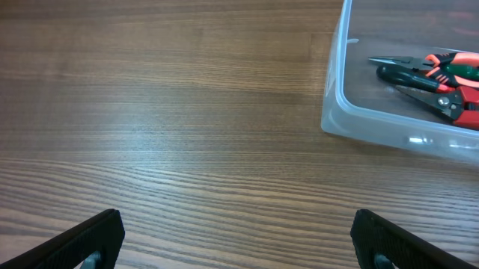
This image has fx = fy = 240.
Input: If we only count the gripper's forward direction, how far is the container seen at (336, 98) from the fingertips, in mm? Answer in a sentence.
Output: The fingertips would come level with the container seen at (336, 98) after a forward move of 148 mm.
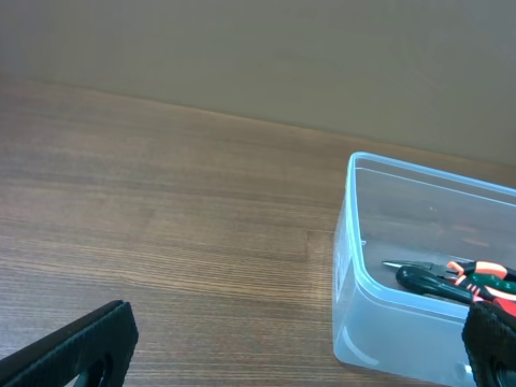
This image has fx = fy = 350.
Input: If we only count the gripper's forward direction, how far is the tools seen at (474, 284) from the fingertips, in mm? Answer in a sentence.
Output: The fingertips would come level with the tools seen at (474, 284) after a forward move of 213 mm.
